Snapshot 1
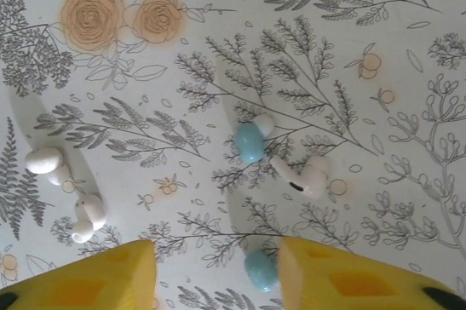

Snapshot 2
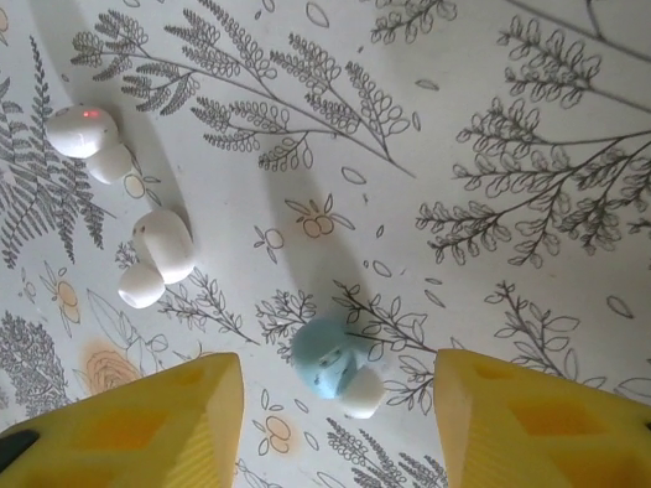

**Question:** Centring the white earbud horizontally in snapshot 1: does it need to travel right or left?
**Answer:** right

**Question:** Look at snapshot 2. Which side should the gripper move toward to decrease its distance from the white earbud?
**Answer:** left

